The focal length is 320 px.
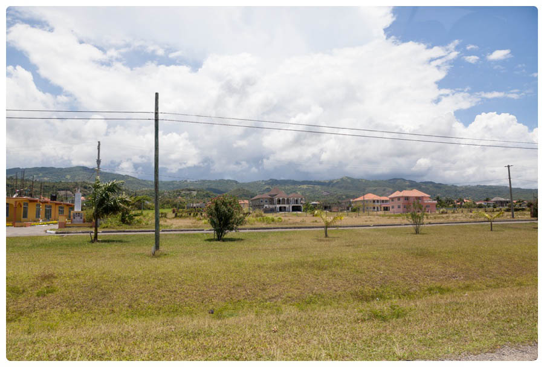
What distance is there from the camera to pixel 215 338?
6.50m

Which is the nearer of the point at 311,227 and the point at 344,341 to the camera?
the point at 344,341

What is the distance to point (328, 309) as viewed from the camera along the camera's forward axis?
9414 mm

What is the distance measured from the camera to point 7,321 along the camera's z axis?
26.6 ft

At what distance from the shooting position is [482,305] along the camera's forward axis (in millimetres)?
8961

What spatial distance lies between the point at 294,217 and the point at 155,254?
4186cm

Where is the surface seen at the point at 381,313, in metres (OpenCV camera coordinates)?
(2.93, 3.47, 8.45)

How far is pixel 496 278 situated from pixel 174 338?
43.1 ft

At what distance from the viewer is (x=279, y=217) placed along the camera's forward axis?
158ft

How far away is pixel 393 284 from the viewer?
39.5ft

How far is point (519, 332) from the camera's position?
21.1 ft

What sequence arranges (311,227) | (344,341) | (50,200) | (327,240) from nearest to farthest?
1. (344,341)
2. (327,240)
3. (311,227)
4. (50,200)

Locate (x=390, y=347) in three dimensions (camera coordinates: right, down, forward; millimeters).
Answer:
(2145, 2959, 5711)

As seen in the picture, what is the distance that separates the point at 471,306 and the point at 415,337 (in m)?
3.85

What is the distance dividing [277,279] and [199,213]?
152 ft

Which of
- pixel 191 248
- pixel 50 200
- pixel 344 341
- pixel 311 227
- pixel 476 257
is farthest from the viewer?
pixel 50 200

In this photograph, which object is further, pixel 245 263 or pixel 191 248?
pixel 191 248

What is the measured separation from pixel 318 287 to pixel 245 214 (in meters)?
15.6

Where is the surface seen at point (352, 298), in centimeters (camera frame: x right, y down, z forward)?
(270, 387, 1065)

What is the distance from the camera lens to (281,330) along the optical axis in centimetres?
709

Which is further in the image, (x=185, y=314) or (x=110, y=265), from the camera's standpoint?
(x=110, y=265)

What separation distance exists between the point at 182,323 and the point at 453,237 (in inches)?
952

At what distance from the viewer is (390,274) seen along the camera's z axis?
13.0 metres
